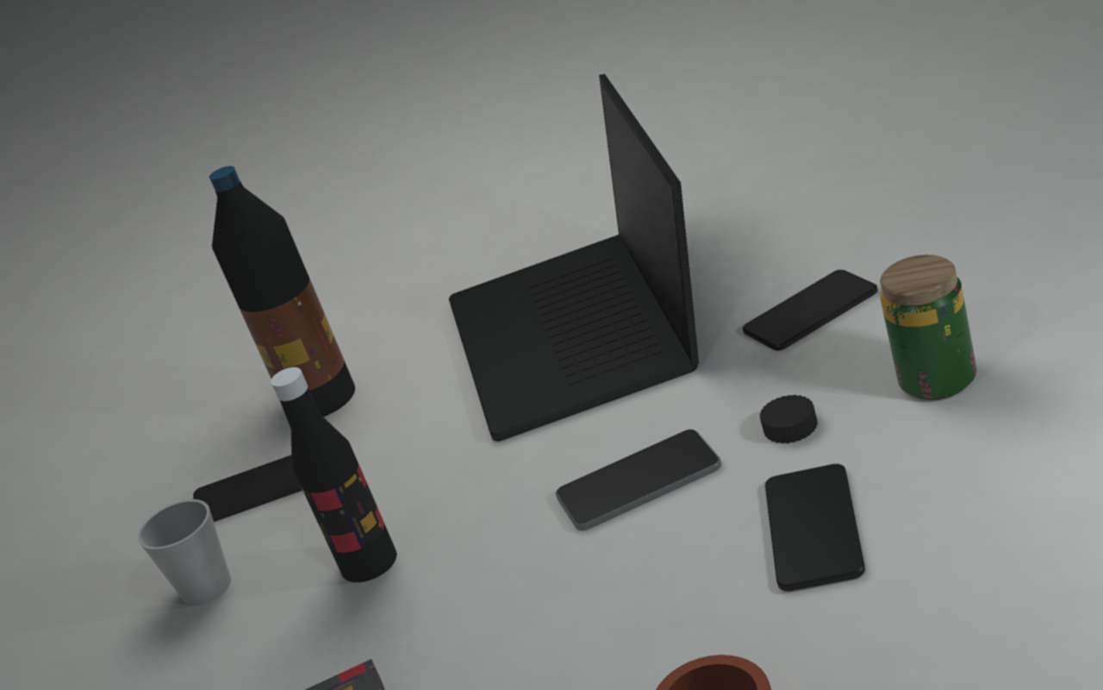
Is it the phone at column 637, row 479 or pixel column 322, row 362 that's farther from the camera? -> pixel column 322, row 362
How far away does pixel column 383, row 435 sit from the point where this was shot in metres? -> 1.80
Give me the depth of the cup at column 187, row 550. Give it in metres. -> 1.59
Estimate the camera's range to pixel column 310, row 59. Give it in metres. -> 3.01
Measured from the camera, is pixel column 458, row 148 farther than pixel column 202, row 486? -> Yes
